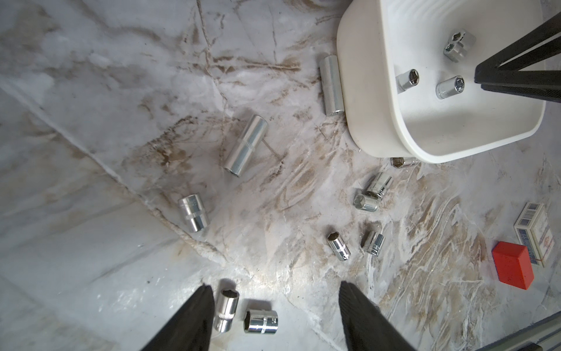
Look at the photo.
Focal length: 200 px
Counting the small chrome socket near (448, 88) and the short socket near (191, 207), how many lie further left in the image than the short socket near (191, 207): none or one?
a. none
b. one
a. none
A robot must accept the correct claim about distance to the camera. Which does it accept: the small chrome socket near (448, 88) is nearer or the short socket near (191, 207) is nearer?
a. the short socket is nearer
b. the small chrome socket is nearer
a. the short socket is nearer
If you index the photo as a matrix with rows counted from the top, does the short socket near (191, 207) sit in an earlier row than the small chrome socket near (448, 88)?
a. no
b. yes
a. no
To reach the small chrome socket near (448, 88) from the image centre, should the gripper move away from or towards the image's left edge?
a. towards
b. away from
b. away from
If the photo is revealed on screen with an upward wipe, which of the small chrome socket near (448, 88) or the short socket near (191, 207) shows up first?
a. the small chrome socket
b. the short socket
b. the short socket
